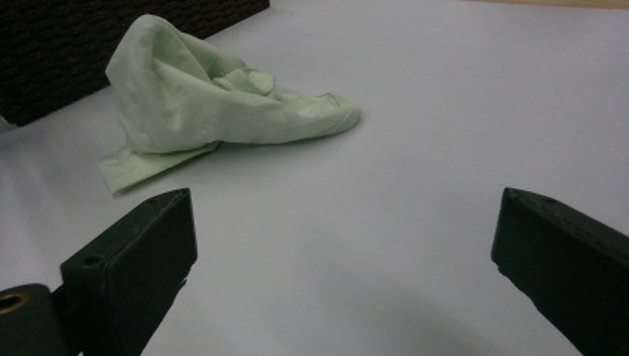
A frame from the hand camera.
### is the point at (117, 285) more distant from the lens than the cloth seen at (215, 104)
No

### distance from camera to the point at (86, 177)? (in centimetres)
25.2

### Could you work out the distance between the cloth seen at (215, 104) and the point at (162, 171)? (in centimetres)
7.3

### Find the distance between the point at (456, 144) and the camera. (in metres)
0.198

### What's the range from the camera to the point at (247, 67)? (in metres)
0.267

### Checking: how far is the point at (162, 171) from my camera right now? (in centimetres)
23.7

